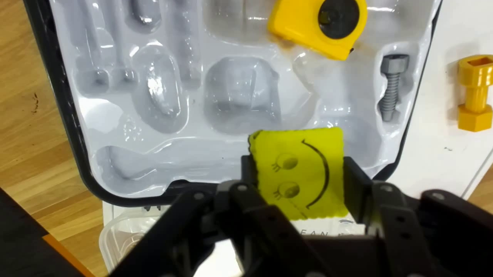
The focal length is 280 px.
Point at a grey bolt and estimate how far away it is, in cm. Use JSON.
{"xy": [391, 87], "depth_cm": 21.7}
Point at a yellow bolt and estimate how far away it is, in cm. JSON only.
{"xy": [476, 94], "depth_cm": 26.3}
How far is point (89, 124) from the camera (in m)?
0.223
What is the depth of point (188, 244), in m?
0.099
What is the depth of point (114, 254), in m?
0.312
